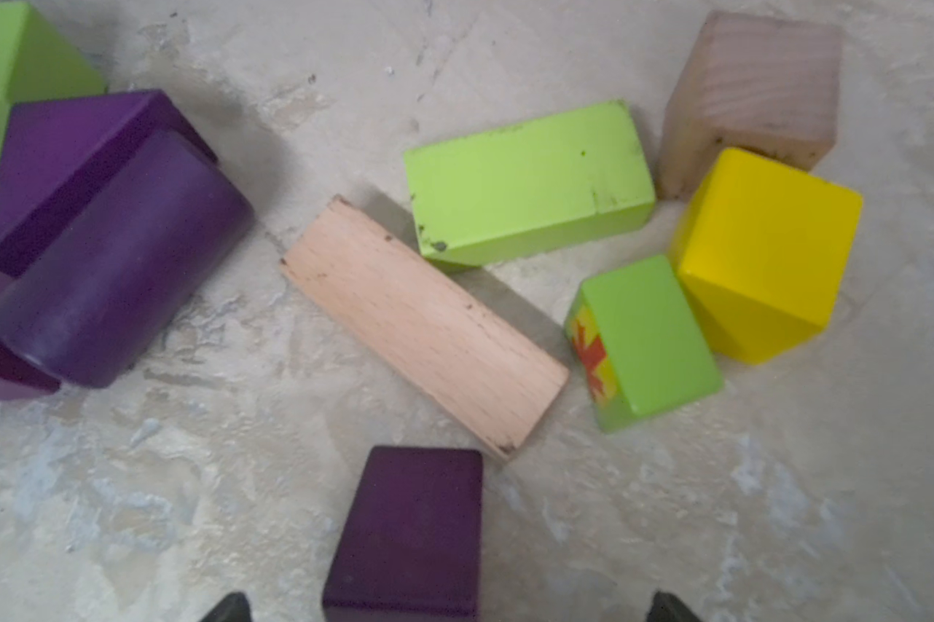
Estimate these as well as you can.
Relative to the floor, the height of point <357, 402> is zero inches.
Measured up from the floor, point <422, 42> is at zero inches.
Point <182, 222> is one inch above the floor.
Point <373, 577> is one inch above the floor.
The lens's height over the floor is five inches.
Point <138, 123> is one inch above the floor.
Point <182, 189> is one inch above the floor.
